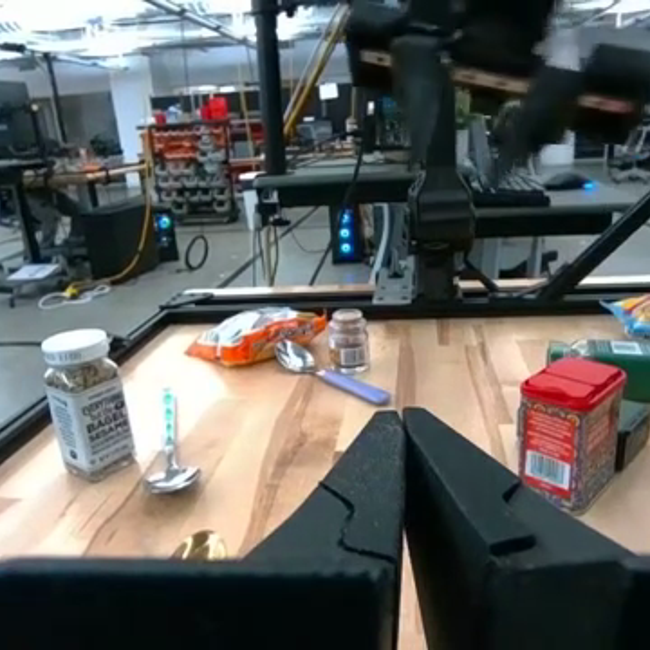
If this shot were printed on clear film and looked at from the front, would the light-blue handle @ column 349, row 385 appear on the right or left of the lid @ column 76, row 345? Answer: Right.
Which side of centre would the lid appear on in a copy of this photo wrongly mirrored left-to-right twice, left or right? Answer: Left.
